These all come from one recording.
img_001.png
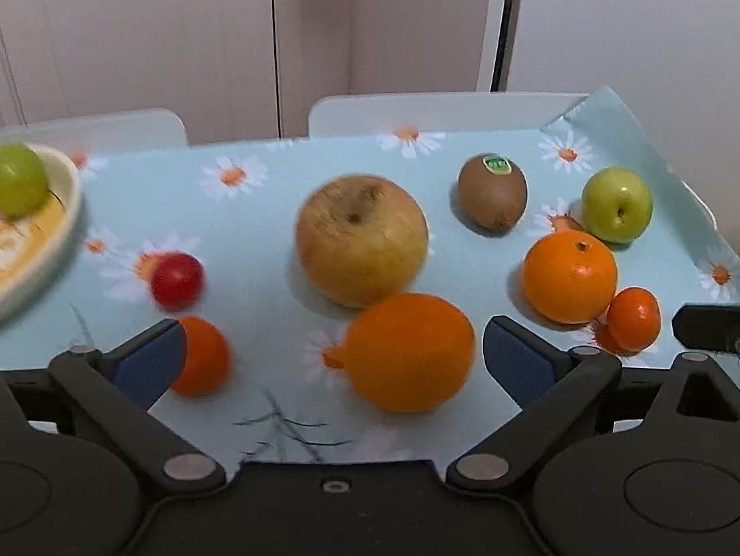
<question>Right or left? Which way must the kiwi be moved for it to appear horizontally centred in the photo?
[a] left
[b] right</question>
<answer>[a] left</answer>
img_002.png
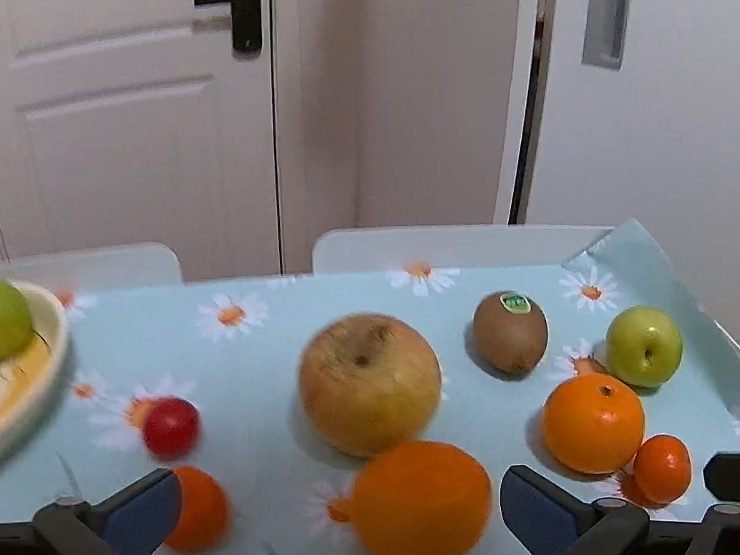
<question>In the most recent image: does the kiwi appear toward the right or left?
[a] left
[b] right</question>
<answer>[b] right</answer>
